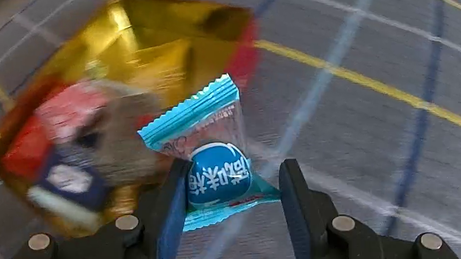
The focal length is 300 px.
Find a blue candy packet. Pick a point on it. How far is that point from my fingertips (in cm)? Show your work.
Where the fingertips would meet: pixel (236, 168), depth: about 12.9 cm
Blue candy packet: pixel (203, 130), depth: about 11.5 cm
Forward = object depth - fingertip depth = 11.5 - 12.9 = -1.4 cm
Right of the fingertips: about -1.3 cm
Down from the fingertips: about -1.9 cm
Total distance = sqrt(forward^2 + right^2 + down^2) = sqrt((-1.4)^2 + (-1.3)^2 + (-1.9)^2) = 2.7 cm
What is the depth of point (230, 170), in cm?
10.4
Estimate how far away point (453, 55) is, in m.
0.270
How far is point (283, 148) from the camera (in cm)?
22.7
